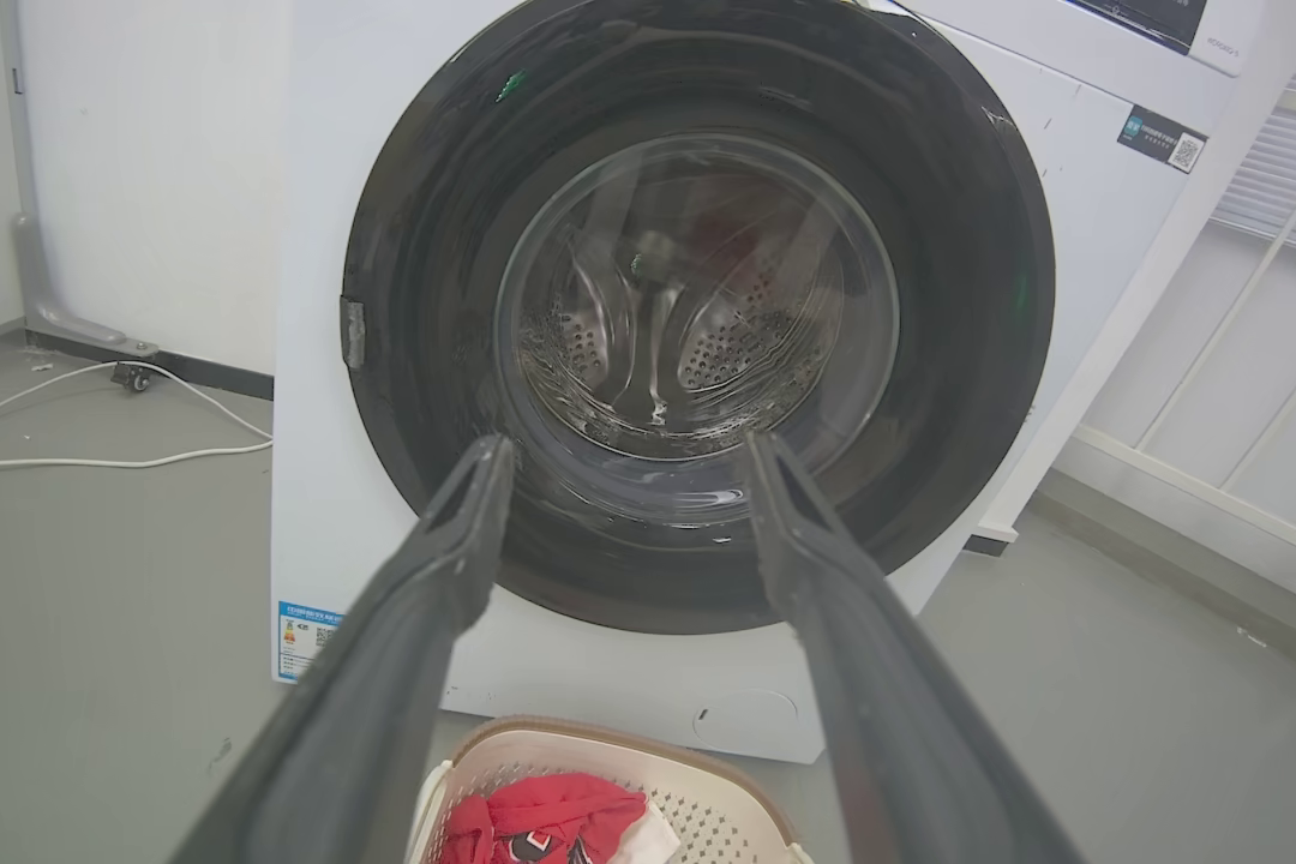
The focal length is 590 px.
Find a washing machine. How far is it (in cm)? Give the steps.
Position in the image: (683, 223)
Edges: (278, 352), (1062, 386)
Size in the image = √((1062 − 278)² + (386 − 352)²) = 785 px
Physical size ≈ 60.8 cm
Distance from the camera = focal length × physical size / size in the image = 590 × 60.8 / 785 = 45.7 cm
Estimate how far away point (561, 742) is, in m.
0.512
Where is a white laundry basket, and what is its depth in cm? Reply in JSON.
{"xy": [731, 826], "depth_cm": 51.8}
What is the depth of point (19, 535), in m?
0.696
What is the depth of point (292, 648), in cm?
57.5
